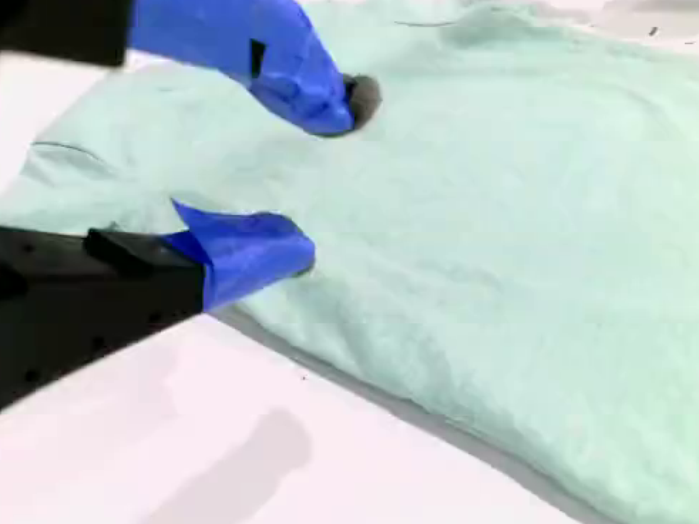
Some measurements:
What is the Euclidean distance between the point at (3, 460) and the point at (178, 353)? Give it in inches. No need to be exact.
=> 2 in
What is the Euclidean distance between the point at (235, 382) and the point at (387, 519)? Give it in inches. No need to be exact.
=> 2 in
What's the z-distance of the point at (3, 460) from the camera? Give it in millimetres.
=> 142 mm
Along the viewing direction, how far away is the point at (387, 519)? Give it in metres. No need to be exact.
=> 0.13 m
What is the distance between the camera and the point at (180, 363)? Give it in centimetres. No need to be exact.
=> 16 cm
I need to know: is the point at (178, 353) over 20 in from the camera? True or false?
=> false
